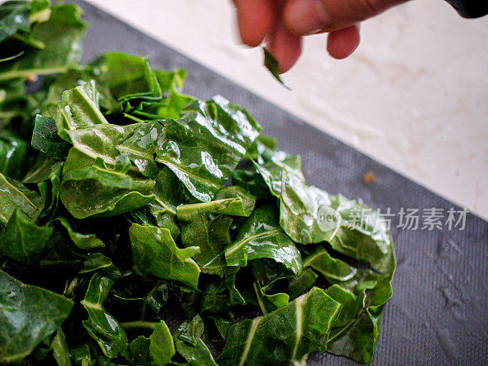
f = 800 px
How far away from the viewer does the single small leaf located at x=280, y=334 sit?
Answer:
about 16.1 inches
